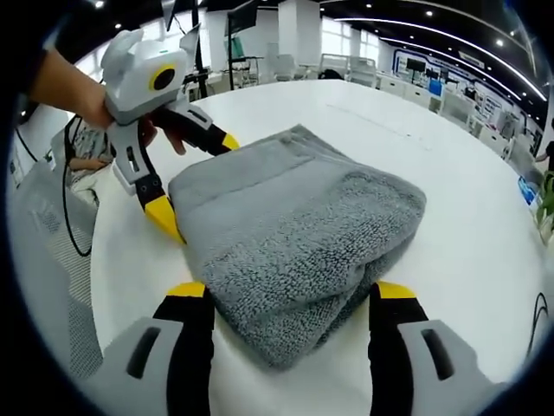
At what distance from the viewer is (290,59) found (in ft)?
8.57

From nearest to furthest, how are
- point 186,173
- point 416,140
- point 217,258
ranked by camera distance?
point 217,258 → point 186,173 → point 416,140

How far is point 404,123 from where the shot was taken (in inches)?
15.08

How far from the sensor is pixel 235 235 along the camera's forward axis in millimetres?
115

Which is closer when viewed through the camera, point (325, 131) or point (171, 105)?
point (171, 105)

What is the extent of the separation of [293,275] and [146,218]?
0.19m

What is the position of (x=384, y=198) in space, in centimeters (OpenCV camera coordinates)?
(7.2, -0.4, 11.9)

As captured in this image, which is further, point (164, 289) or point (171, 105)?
point (171, 105)

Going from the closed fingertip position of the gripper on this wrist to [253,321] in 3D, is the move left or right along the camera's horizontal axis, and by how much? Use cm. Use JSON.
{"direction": "left", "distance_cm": 2.7}

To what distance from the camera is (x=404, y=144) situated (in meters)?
0.29

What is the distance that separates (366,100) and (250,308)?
0.70 metres

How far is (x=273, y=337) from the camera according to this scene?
7.2cm

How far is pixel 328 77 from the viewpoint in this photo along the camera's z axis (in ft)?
6.90

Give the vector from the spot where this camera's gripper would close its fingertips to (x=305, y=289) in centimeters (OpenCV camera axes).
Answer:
(-0.1, -1.4, -4.7)

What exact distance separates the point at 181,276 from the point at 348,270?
0.432 feet

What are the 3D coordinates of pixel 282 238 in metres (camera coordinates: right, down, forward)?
(-0.002, 0.021, 0.107)

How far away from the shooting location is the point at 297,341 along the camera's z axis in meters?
0.07

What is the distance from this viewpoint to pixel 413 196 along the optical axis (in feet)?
0.40

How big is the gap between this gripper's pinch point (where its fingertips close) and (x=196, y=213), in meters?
0.09

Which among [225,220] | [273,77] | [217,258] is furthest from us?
[273,77]

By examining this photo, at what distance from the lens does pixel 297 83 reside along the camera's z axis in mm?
735

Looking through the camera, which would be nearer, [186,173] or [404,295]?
[404,295]

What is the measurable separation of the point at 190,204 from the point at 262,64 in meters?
4.85

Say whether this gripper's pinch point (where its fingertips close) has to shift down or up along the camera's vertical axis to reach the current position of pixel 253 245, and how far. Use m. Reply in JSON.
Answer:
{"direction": "up", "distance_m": 0.030}

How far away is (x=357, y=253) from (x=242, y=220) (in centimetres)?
7.8

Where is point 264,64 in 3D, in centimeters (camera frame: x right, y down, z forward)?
(-51.9, -343.4, 354.2)

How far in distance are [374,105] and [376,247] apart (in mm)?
579
